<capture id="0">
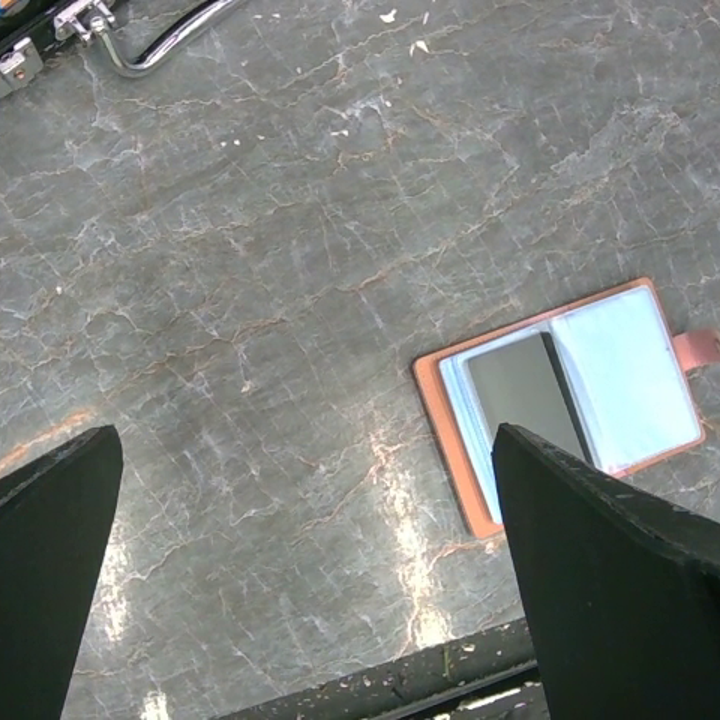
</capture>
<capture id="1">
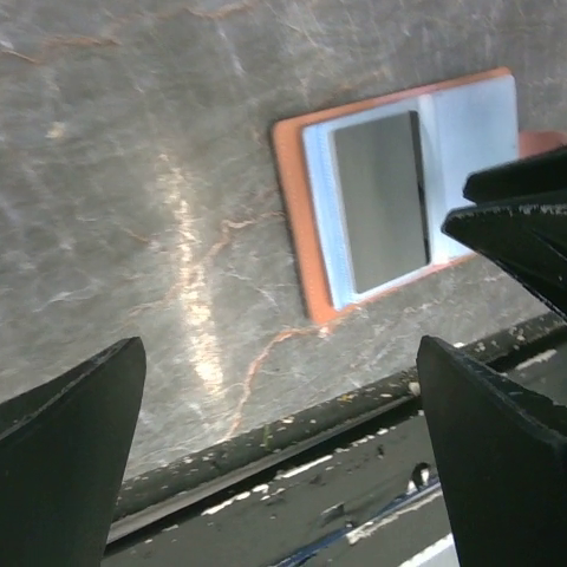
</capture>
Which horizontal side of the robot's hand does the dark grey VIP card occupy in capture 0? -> right
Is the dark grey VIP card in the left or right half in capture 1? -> right
